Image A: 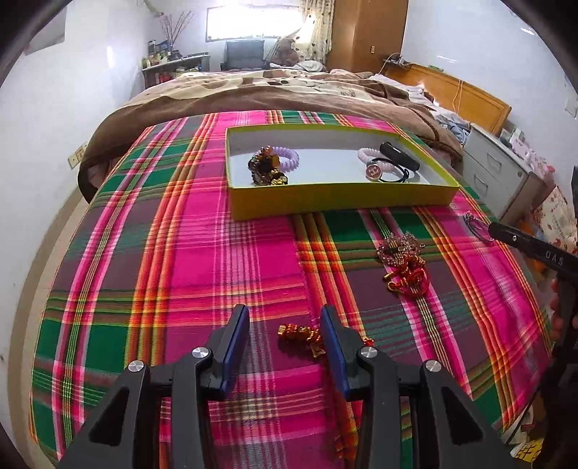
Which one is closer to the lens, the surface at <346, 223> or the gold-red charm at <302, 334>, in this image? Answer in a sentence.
Comparing the surface at <346, 223> with the gold-red charm at <302, 334>, the nearer to the camera is the gold-red charm at <302, 334>.
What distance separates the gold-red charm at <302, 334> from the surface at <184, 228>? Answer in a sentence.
The straight-line distance between the gold-red charm at <302, 334> and the surface at <184, 228> is 12.9 centimeters.
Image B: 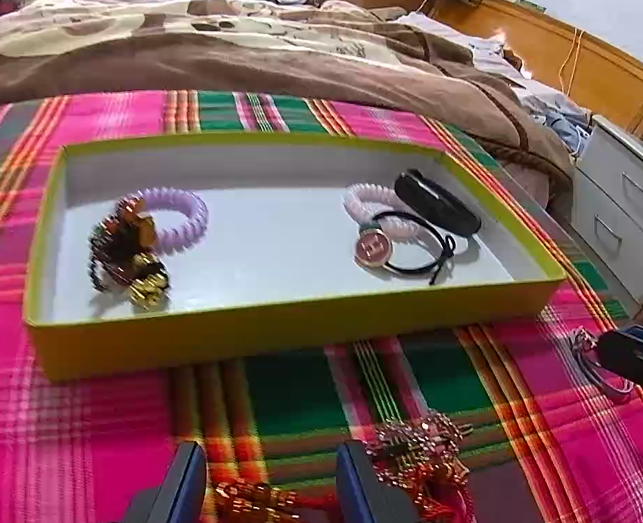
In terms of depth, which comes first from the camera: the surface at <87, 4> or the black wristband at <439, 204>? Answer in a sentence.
Of the surface at <87, 4> and the black wristband at <439, 204>, the shallower in depth is the black wristband at <439, 204>.
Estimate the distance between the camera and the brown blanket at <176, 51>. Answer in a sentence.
The image puts the brown blanket at <176, 51> at a depth of 72.7 centimeters.
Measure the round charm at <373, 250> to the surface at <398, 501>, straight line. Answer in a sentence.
The 3D distance between the round charm at <373, 250> and the surface at <398, 501> comes to 15.9 centimeters.
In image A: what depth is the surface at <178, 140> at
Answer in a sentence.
In camera coordinates, the surface at <178, 140> has a depth of 29.7 centimeters.
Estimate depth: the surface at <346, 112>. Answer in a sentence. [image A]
From where the picture was taken, the surface at <346, 112> is about 67.3 centimeters away.
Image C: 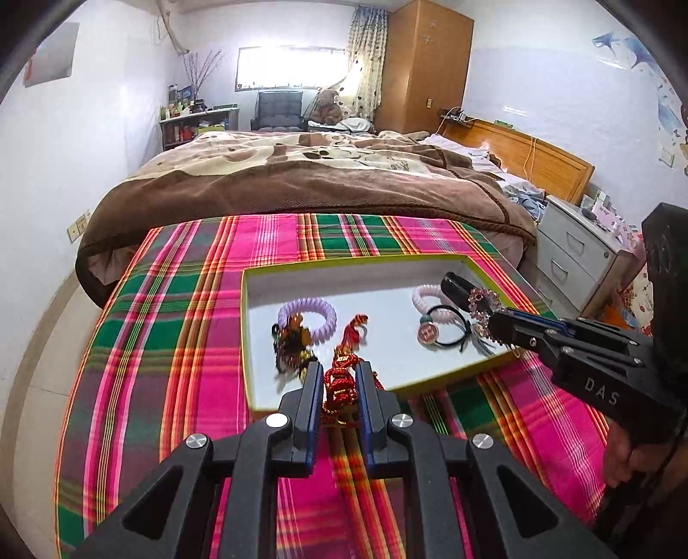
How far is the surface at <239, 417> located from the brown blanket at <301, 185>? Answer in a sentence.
Between the surface at <239, 417> and the brown blanket at <301, 185>, the distance is 67.8 centimeters.
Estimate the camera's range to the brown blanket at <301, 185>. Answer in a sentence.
The distance from the camera to the brown blanket at <301, 185> comes out to 70.4 centimeters.
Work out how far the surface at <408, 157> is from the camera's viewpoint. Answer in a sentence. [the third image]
The camera sees the surface at <408, 157> at a depth of 114.0 centimeters.
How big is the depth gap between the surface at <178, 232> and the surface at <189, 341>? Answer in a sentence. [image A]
Relative to the camera, the surface at <178, 232> is deeper than the surface at <189, 341> by 5.3 centimeters.
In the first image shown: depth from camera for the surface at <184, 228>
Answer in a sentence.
The camera is separated from the surface at <184, 228> by 17.6 centimeters.
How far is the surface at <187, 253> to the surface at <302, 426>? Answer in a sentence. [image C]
The surface at <187, 253> and the surface at <302, 426> sit about 32.8 centimeters from each other.
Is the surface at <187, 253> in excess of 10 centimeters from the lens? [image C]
yes
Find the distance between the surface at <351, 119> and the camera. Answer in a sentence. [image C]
The surface at <351, 119> appears at a camera distance of 226.4 centimeters.
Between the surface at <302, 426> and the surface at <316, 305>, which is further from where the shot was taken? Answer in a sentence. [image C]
Measured from the camera, the farther of the surface at <316, 305> and the surface at <302, 426> is the surface at <316, 305>.
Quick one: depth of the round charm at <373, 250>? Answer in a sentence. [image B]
The round charm at <373, 250> has a depth from the camera of 23.1 centimeters.
